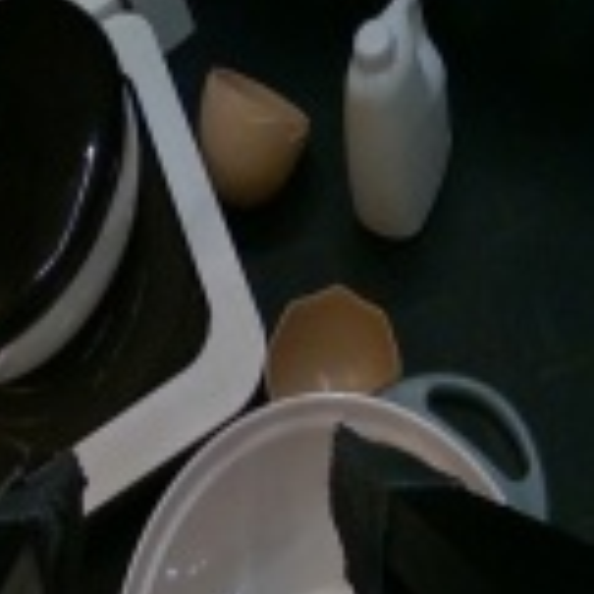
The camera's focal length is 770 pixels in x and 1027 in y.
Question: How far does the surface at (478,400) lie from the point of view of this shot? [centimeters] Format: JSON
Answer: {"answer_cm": 24.1}

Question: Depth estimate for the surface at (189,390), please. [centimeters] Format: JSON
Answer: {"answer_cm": 24.5}

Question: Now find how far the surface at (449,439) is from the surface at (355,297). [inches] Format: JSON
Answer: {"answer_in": 2.4}

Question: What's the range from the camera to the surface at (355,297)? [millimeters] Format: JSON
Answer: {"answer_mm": 257}

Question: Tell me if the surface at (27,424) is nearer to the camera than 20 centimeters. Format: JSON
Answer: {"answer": false}

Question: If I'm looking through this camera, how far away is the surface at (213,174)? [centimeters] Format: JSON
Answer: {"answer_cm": 28.5}

